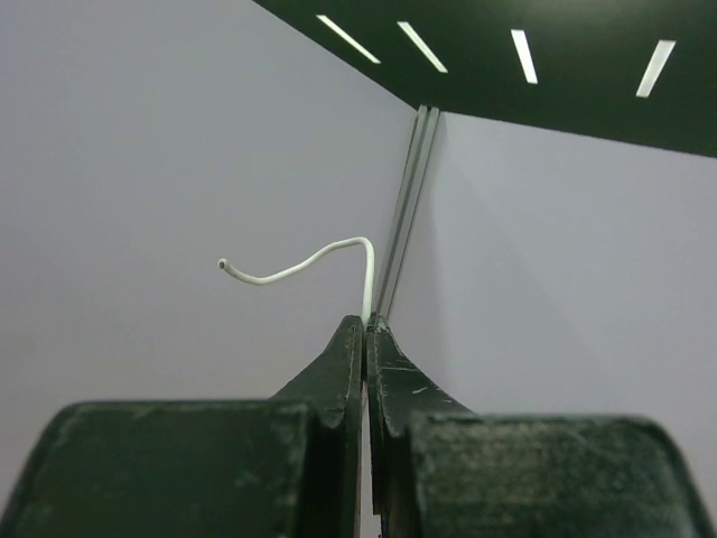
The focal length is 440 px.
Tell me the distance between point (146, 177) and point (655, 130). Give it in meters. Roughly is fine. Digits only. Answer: 2.33
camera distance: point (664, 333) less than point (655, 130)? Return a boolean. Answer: True
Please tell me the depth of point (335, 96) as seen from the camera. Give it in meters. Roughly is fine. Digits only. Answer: 0.57
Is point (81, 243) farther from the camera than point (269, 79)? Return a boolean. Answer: False
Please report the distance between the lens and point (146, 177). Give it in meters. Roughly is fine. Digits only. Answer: 0.37
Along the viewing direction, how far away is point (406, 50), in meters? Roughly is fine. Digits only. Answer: 2.20
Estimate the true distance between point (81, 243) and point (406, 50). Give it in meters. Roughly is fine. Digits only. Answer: 2.20
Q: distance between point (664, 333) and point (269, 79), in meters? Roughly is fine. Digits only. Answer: 0.63
